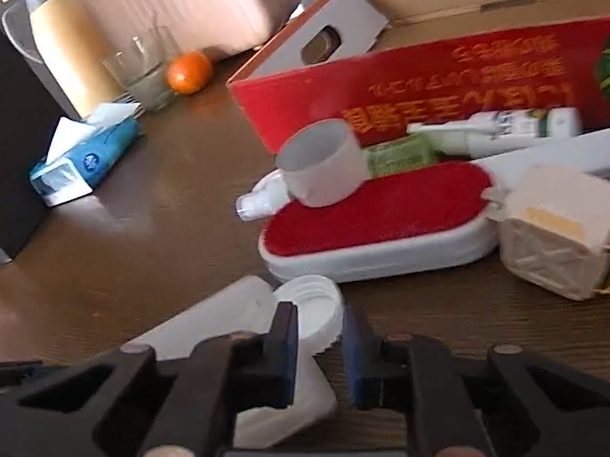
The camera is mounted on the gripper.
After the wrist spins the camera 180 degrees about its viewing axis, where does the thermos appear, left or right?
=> right
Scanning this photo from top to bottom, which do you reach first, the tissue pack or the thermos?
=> the thermos
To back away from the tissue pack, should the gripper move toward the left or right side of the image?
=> right
